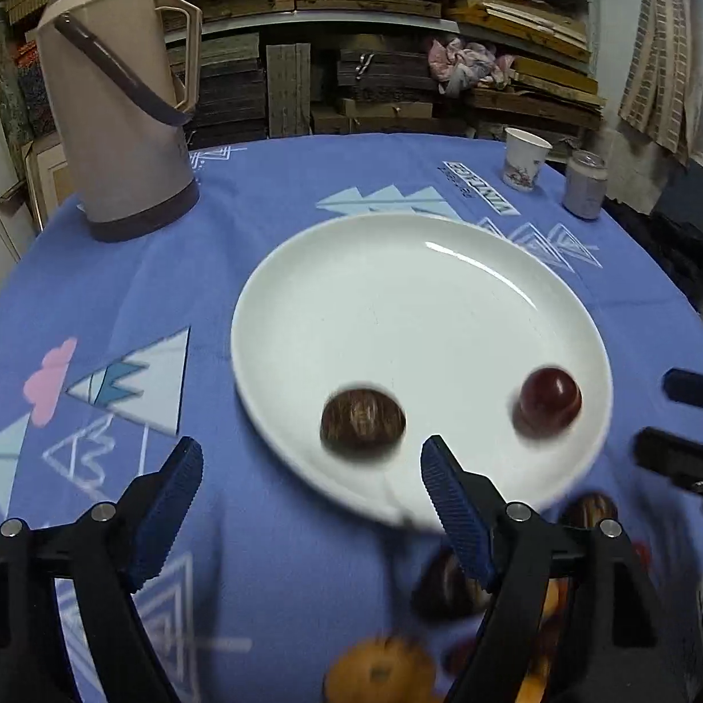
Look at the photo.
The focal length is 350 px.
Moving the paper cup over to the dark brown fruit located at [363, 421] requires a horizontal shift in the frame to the left.
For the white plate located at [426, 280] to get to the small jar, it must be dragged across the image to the right.
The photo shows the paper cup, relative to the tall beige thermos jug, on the right.
